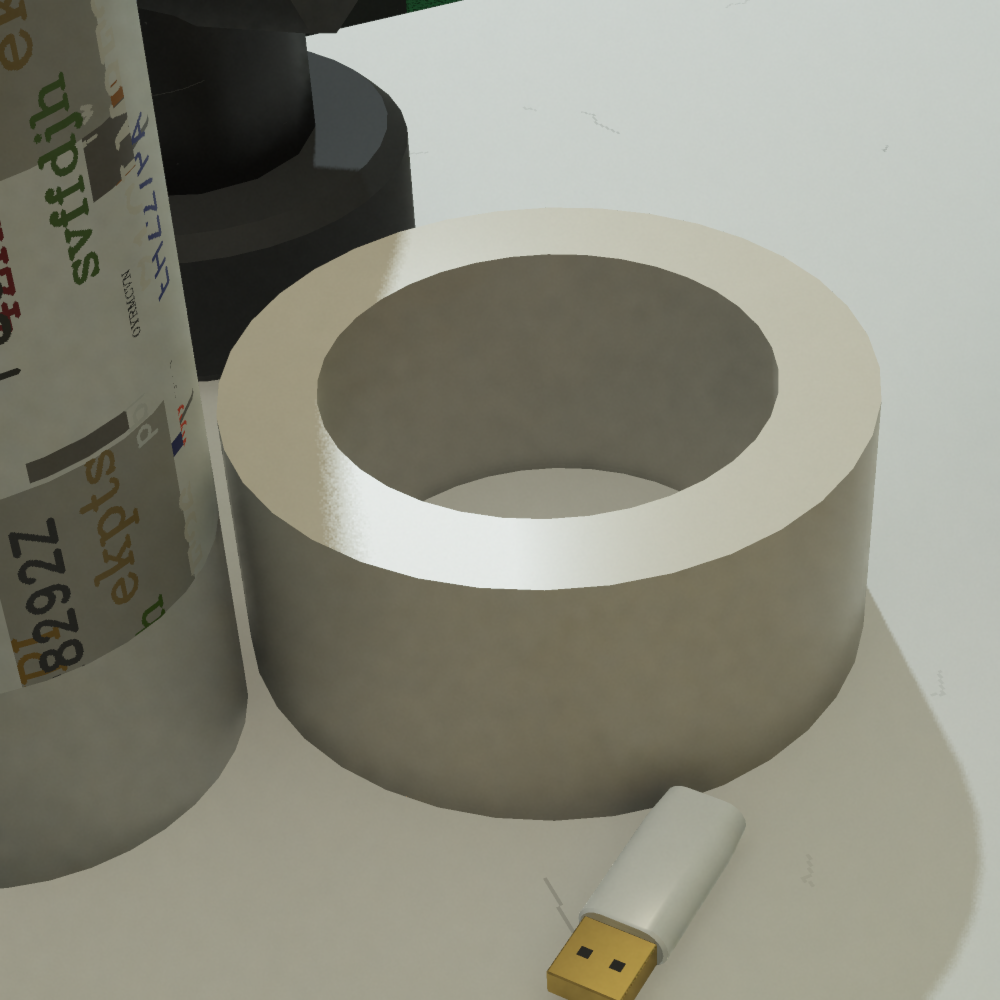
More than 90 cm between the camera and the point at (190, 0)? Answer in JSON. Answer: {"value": false}
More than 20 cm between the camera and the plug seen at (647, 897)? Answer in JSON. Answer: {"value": true}
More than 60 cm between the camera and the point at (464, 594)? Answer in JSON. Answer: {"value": false}
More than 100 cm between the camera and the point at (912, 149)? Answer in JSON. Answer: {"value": false}
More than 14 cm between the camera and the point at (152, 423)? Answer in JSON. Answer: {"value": true}
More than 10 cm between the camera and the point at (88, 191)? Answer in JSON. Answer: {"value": true}
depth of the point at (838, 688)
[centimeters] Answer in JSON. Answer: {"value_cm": 35.4}
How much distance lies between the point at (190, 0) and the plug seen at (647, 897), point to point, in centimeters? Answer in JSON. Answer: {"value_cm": 19.1}
